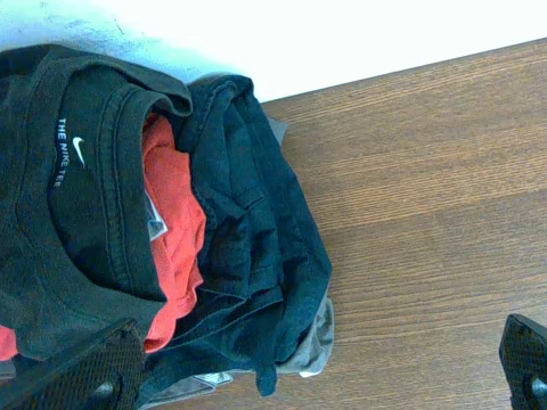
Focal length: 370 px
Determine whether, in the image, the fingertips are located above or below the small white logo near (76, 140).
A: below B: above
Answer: A: below
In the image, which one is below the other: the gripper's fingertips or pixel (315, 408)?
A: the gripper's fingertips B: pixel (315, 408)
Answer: B: pixel (315, 408)
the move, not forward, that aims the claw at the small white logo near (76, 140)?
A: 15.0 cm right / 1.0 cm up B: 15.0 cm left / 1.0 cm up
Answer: B: 15.0 cm left / 1.0 cm up
